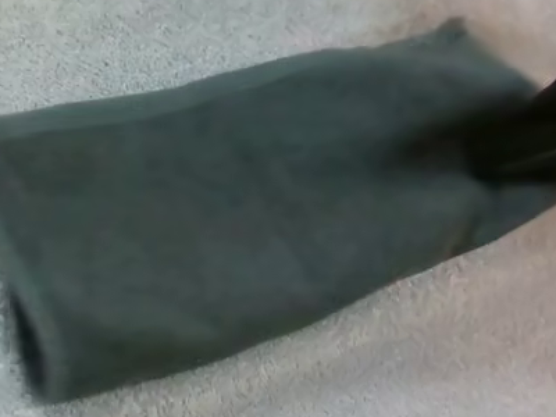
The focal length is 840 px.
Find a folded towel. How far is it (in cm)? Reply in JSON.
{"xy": [241, 221], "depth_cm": 42.0}
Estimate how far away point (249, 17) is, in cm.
46.8
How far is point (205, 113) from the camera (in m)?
0.43
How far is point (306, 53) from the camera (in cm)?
47.9
